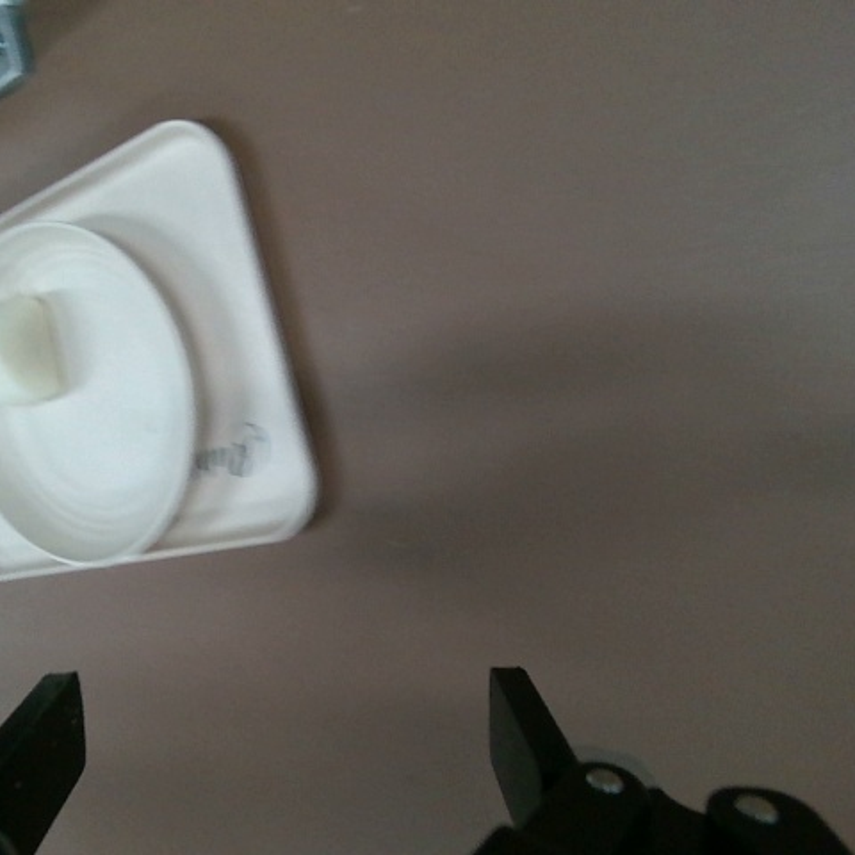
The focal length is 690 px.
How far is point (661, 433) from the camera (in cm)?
27.3
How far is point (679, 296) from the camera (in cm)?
26.1
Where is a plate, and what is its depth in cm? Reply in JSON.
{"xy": [84, 464], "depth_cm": 43.0}
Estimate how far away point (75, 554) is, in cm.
43.7
